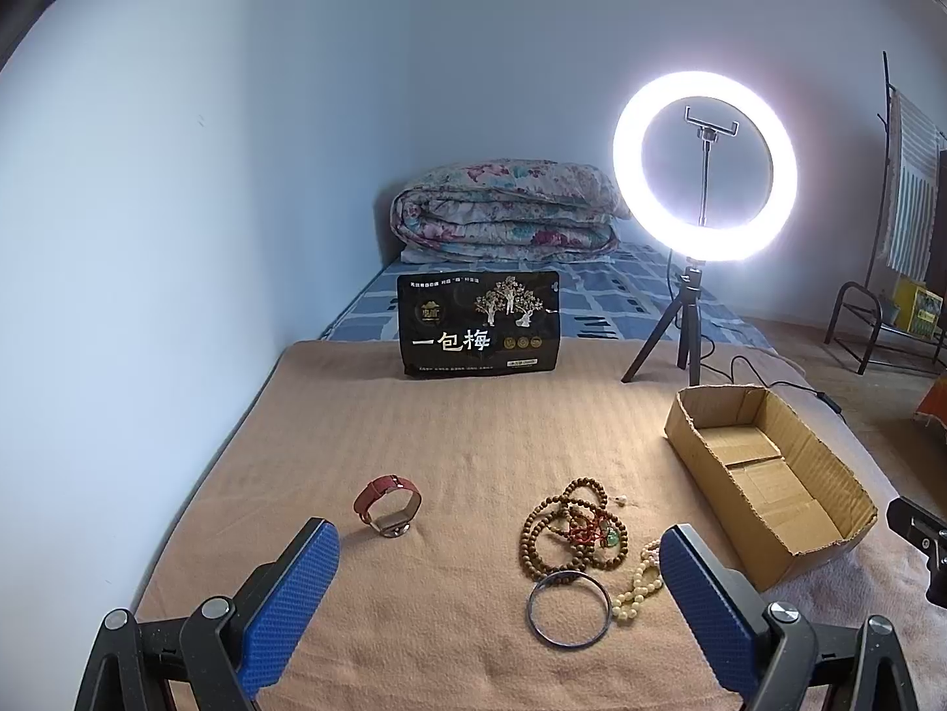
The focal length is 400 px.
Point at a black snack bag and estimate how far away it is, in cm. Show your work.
Pixel: (462, 322)
Opposite edges: (399, 325), (559, 321)
Size in pixels = sqrt((559 - 399)^2 + (325 - 321)^2) = 160 px
True size ≈ 23.4 cm
Depth = focal length * true size / size in pixels = 400 * 23.4 / 160 = 58.5 cm
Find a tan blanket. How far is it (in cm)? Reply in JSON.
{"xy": [419, 673], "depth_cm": 25.8}
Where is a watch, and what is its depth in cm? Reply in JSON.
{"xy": [389, 525], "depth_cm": 36.8}
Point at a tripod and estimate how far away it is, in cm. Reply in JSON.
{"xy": [687, 301], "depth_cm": 51.0}
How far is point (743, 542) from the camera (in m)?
0.32
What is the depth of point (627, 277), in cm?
110.3
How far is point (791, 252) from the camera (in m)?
1.56
